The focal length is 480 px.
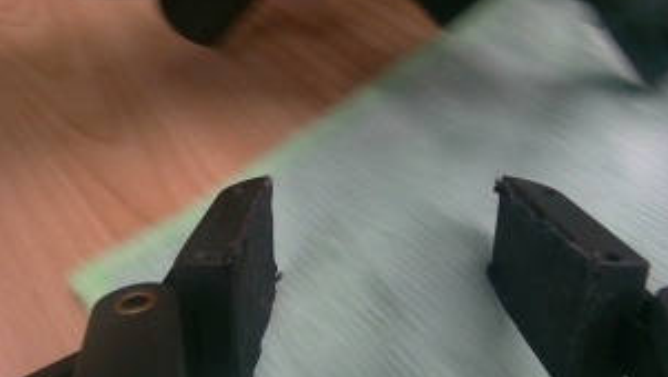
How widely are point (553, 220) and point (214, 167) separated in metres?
0.094

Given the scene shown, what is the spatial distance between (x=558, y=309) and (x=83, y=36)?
178 millimetres

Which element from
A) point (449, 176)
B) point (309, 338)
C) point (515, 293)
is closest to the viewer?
point (515, 293)

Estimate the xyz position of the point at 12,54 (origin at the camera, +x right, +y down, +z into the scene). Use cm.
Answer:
(-11.5, -4.8, 17.3)

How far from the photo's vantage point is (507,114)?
145 millimetres

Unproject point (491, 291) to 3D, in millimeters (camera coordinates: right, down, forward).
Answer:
(38, 25, 116)

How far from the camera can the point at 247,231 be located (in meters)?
0.079

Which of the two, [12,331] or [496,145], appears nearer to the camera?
[12,331]

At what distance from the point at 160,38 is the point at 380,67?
8.0 cm

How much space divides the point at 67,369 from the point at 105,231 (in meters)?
0.072

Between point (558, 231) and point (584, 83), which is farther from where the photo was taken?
point (584, 83)

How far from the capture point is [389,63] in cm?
16.0

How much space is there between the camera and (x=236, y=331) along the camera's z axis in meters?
0.072

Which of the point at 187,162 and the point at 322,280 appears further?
the point at 187,162

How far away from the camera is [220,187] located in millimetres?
136

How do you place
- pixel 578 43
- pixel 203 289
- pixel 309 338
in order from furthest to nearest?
pixel 578 43 > pixel 309 338 > pixel 203 289

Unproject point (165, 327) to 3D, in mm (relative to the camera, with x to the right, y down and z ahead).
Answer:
(-21, 17, 61)

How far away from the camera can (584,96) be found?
14.8 centimetres

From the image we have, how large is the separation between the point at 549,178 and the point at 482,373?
5.8 cm

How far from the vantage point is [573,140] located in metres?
0.138

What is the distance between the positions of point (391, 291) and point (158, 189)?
71 millimetres

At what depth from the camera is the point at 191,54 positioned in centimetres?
16.7

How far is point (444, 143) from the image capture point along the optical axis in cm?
14.1
